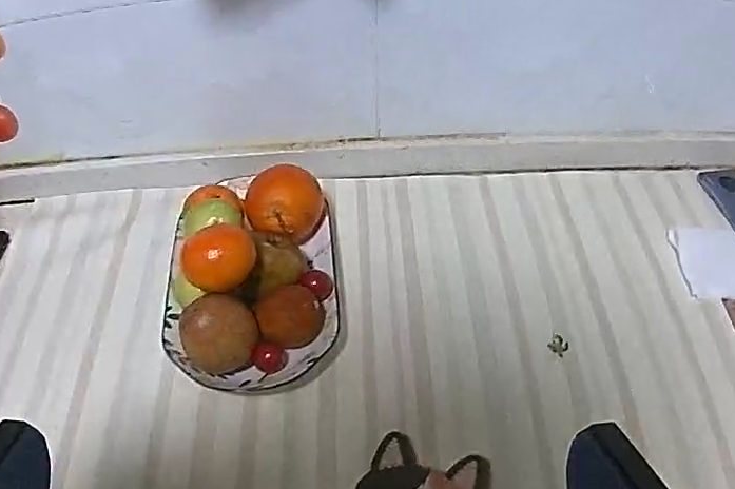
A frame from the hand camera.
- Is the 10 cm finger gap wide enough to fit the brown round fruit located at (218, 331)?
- Yes
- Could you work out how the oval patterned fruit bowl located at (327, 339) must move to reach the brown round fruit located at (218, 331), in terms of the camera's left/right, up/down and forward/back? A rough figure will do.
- Left 9 cm; up 1 cm; back 3 cm
